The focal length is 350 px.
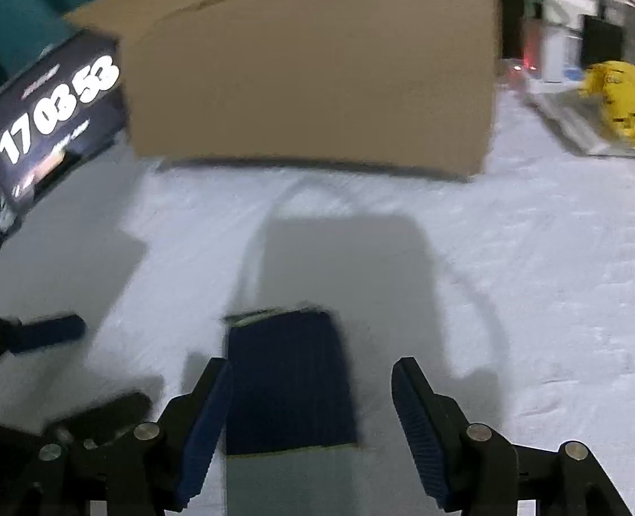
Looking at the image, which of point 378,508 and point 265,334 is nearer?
point 378,508

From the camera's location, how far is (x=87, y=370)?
175 mm

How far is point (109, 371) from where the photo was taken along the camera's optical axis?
172 mm

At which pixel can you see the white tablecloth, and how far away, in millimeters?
(544, 355), 132 millimeters

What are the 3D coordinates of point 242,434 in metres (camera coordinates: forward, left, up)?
(0.127, 0.031, -0.071)

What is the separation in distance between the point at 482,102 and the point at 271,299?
16.2cm

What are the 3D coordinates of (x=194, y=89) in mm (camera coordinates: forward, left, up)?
(217, 87, 121)

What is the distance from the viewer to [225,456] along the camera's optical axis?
12.5cm

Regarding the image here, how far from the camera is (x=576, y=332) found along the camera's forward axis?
0.438ft

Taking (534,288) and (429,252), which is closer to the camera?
(534,288)

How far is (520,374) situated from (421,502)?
7.0cm

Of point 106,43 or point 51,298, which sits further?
point 106,43

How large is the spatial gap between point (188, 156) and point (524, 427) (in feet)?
0.920

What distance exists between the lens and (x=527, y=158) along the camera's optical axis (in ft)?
0.715

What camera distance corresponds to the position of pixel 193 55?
201 millimetres

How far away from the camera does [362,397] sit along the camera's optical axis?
141 mm

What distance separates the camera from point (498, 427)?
0.118 meters

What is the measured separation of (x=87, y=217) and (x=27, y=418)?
200mm

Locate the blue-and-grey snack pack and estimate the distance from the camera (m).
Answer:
(292,429), 0.125 m
